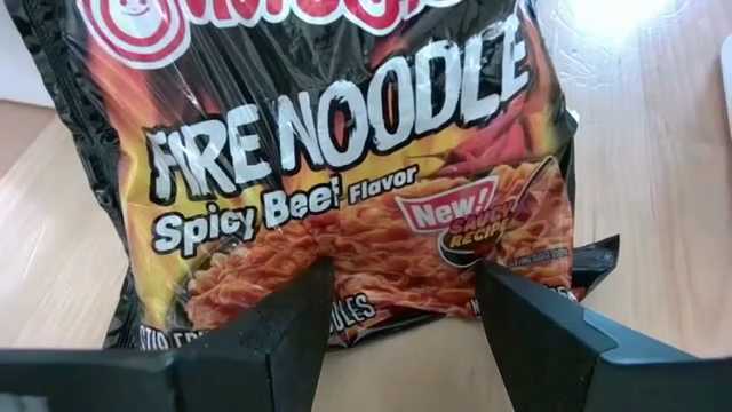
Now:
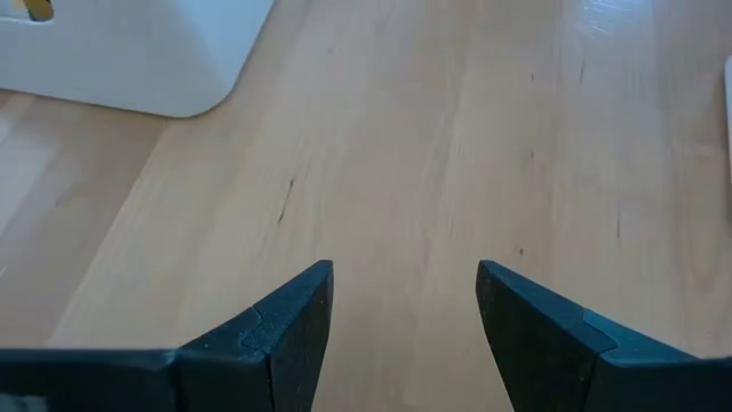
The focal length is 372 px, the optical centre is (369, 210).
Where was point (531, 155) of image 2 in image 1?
hidden
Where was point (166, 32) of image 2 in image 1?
out of view
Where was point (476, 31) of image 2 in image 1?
out of view
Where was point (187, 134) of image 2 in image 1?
hidden
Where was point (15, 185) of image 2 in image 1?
out of view
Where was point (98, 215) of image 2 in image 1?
out of view
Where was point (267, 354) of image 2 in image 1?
on the gripper
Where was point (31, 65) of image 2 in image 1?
out of view
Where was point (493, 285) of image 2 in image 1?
on the gripper
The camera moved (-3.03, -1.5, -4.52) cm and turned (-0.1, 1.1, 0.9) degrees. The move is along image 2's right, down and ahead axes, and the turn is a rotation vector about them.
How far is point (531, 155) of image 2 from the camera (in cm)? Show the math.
Same point in image 1: hidden, so can't triangulate
Depth ≈ 17.1 cm
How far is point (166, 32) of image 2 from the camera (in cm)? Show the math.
Same point in image 1: out of view, so can't triangulate
Depth ≈ 14.1 cm
